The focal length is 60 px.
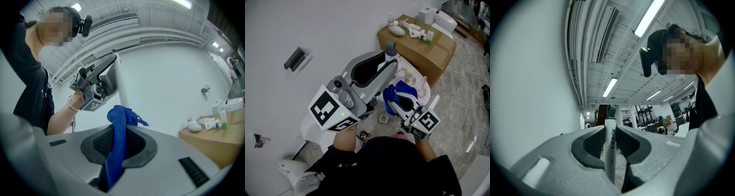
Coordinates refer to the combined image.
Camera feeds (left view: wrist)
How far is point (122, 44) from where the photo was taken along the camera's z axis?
3.824 ft

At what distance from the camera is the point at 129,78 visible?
101.7cm

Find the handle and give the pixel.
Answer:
[122, 86]

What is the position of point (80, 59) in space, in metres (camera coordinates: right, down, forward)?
(-1.091, -0.986, 1.186)

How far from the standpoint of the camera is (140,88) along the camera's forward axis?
0.902m

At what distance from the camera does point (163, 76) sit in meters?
0.858

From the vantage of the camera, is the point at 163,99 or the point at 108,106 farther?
the point at 108,106

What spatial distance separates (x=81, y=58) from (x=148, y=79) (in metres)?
1.698

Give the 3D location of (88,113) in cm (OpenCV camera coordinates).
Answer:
(-60.9, 32.6, 98.6)

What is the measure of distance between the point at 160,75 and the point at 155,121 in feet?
2.567

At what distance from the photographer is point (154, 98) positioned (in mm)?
784

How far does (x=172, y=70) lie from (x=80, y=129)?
2134 mm

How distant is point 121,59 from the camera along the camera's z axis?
1258 millimetres

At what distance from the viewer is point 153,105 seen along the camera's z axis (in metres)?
0.756

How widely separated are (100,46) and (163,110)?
5.870 ft

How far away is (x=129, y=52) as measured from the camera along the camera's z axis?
128.7cm

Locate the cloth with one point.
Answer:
[116,126]

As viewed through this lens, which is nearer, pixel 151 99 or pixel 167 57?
pixel 151 99

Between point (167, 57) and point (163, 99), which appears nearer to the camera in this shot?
point (163, 99)
